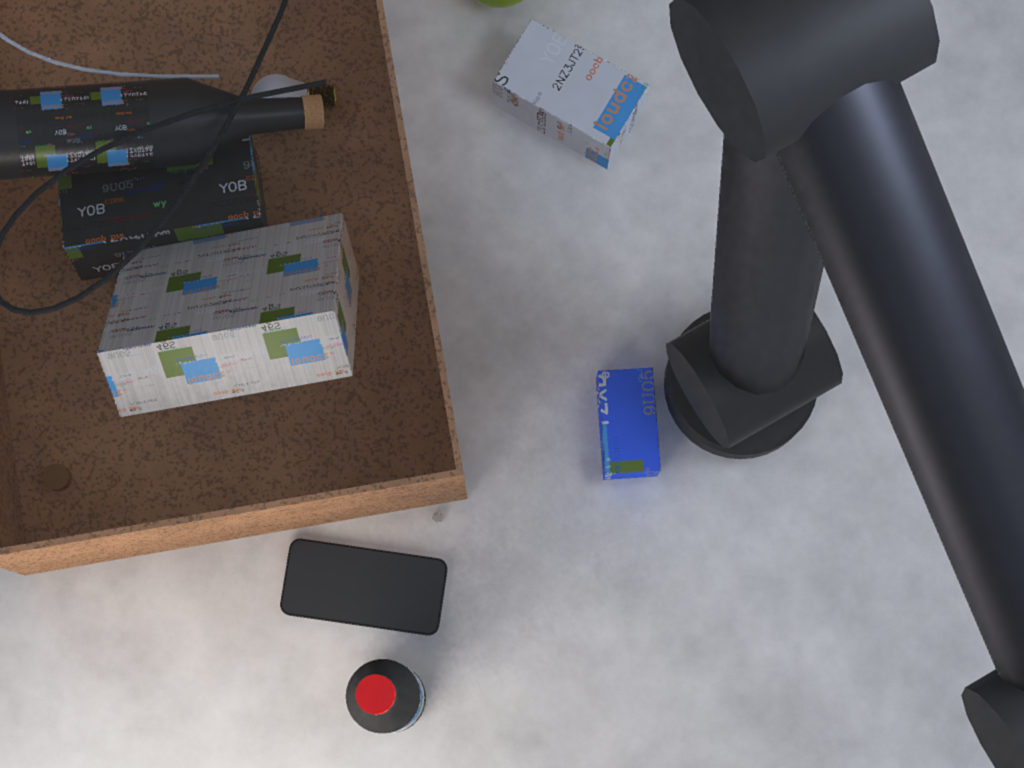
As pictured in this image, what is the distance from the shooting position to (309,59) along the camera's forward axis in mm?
1807

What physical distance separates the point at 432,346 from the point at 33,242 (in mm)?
379

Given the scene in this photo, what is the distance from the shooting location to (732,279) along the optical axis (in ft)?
4.54

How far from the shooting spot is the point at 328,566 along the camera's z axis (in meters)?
1.72

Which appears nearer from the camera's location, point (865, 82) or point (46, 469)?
point (865, 82)

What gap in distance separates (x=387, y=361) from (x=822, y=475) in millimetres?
406

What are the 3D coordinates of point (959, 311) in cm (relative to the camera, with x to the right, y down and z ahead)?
(25.5, -4.1, 110.2)

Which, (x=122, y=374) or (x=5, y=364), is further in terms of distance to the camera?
(x=5, y=364)

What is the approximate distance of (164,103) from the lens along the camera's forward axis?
1649 millimetres

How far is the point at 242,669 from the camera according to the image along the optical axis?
1712 mm

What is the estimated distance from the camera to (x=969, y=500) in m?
1.14

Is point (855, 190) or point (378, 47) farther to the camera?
point (378, 47)

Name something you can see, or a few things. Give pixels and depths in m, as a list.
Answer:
- box (232,316): 1.584 m

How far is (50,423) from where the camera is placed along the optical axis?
1.75 m

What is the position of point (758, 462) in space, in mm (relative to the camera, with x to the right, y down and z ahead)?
(222, 71, 1747)

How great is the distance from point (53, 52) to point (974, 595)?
3.431 feet

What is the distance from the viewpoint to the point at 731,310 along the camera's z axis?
1.44 meters

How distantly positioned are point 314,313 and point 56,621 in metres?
0.40
